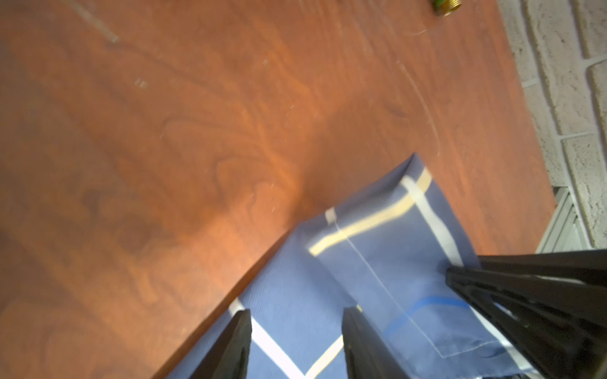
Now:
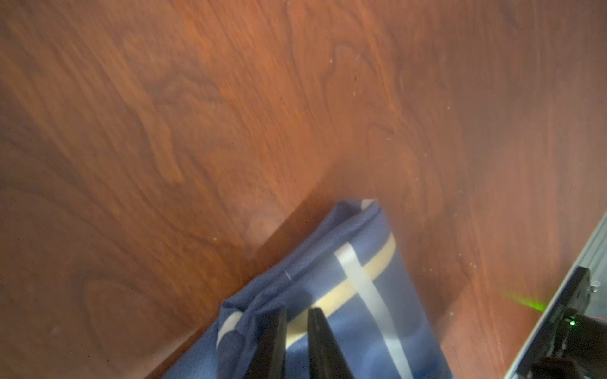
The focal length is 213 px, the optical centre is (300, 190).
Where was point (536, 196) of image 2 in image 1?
[463, 228]
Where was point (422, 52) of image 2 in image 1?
[327, 159]
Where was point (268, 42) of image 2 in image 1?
[206, 195]
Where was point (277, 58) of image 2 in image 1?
[214, 202]
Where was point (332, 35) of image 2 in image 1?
[252, 174]
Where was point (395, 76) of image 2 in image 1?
[307, 183]
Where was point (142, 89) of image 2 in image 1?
[128, 250]
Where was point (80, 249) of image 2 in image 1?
[97, 355]
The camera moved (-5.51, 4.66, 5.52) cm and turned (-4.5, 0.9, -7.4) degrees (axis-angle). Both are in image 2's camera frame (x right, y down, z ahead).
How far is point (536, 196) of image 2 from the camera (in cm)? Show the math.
Same point in image 1: (463, 228)
Lens distortion: small
With the camera's turn undone = (463, 228) rotated by (4.5, -0.9, 7.4) degrees = (450, 230)
Parallax in x = 450 − 536 = -86 px
Pixels from centre = 450 − 300 = 150 px
Depth = (focal length × move right − pixels from centre × move ahead) ÷ parallax = (213 × (-5.51) − 150 × 5.52) ÷ (-86) = (-1173.63 − 828) ÷ (-86) = -2001.63 ÷ (-86) = 23.3 cm
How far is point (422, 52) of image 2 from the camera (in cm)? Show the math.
Same point in image 1: (327, 159)
Lens distortion: small, but non-square pixels can throw off triangulation
Estimated depth ≈ 14.1 cm
